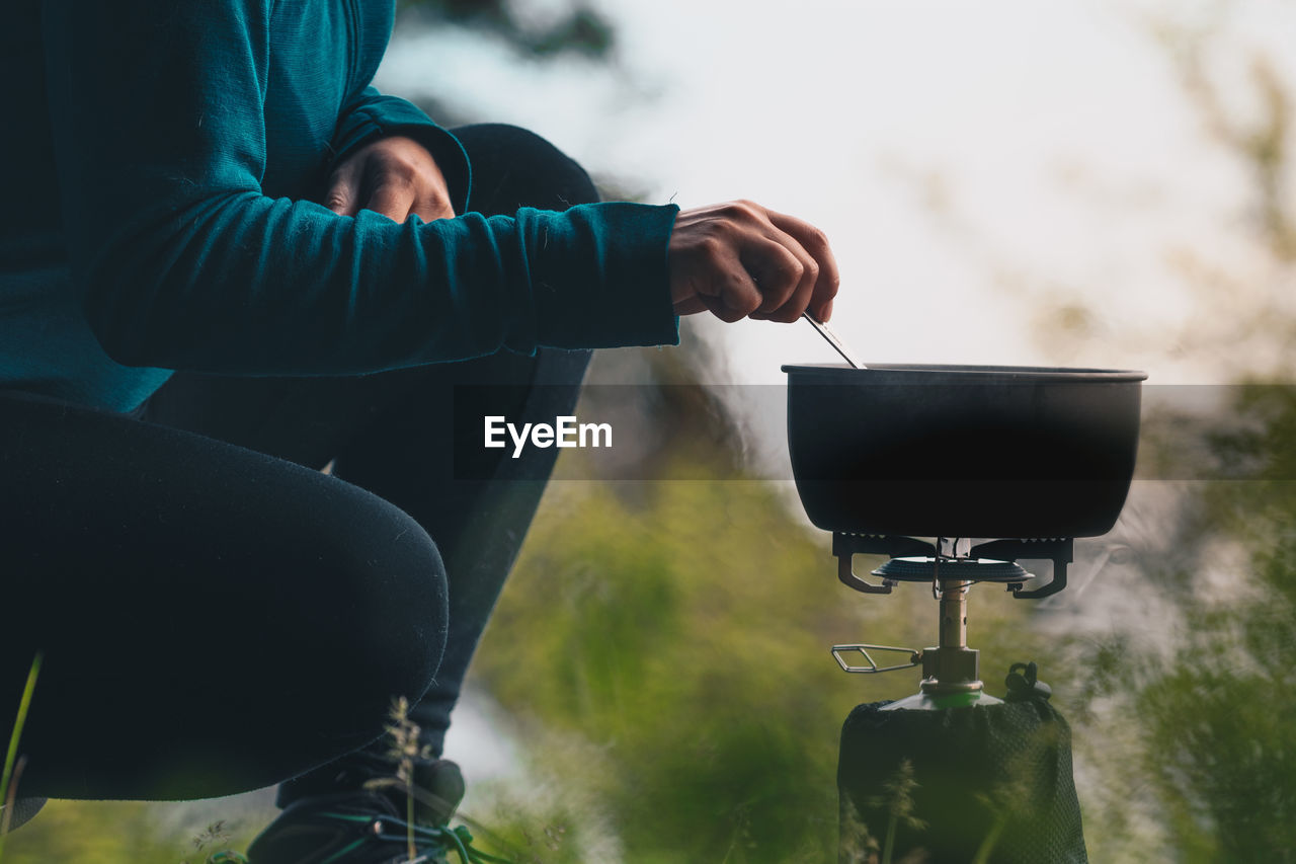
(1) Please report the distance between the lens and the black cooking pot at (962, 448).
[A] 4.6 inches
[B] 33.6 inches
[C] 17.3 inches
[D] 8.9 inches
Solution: [B] 33.6 inches
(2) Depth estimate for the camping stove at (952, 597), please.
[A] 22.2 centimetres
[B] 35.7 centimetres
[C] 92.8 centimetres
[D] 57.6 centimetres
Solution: [C] 92.8 centimetres
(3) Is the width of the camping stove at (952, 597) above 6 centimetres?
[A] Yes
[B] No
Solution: [A] Yes
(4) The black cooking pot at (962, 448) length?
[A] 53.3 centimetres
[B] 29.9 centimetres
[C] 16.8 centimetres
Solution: [C] 16.8 centimetres
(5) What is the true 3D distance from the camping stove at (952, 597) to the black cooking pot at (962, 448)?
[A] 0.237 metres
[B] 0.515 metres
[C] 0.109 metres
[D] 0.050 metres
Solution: [C] 0.109 metres
